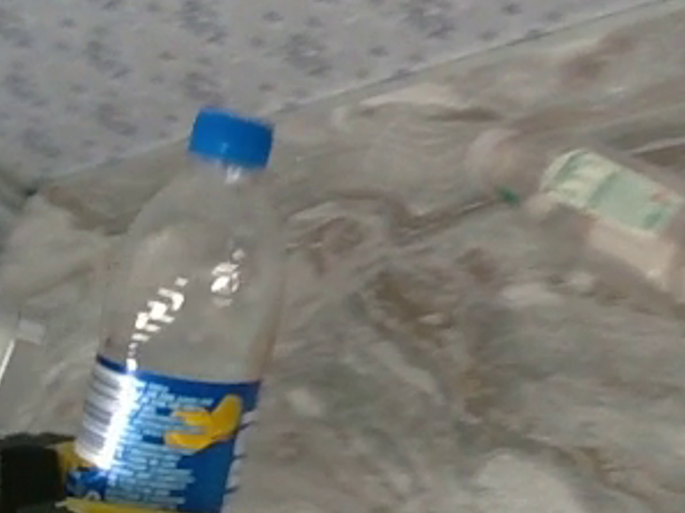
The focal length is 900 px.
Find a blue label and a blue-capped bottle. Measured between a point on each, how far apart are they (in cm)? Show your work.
Blue label: at (159, 442), depth: about 30.9 cm
Blue-capped bottle: at (196, 281), depth: about 31.0 cm
Offset across the image: about 5.7 cm
Depth offset = 31.0 - 30.9 = 0.1 cm
Total distance = sqrt(offset across the image^2 + depth offset^2) = sqrt(5.7^2 + 0.1^2) = 5.7 cm
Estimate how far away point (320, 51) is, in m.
0.719
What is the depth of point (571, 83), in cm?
59.0
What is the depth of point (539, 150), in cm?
52.5
